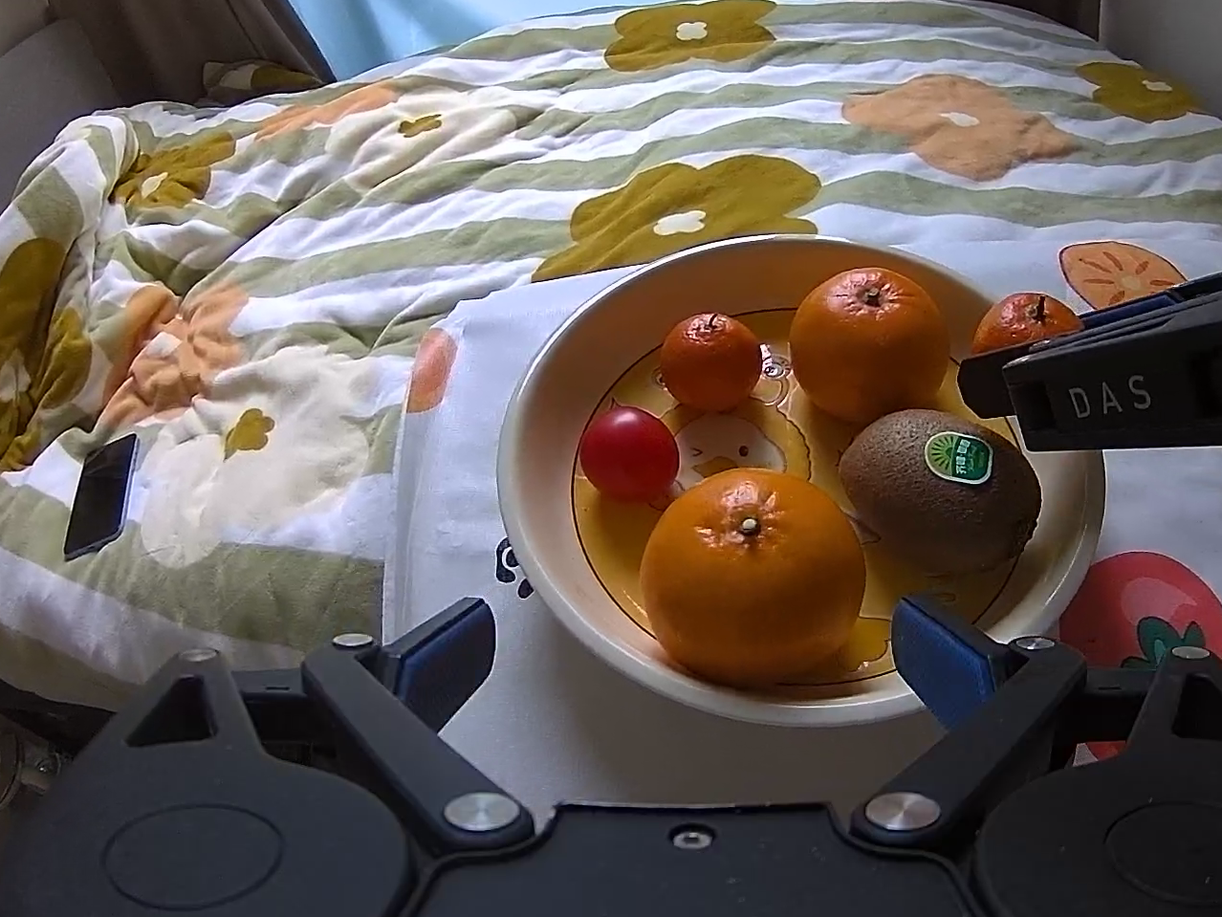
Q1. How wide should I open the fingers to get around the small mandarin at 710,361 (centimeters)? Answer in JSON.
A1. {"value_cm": 3.7}

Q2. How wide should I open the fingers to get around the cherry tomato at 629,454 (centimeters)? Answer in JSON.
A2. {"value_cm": 3.3}

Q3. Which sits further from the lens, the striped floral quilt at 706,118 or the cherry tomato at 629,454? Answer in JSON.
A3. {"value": "striped floral quilt"}

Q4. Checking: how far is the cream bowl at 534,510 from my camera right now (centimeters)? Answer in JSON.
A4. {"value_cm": 21.6}

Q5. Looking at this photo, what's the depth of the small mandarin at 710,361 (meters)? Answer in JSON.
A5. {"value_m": 0.248}

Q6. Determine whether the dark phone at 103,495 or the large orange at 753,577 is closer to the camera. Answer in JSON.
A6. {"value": "large orange"}

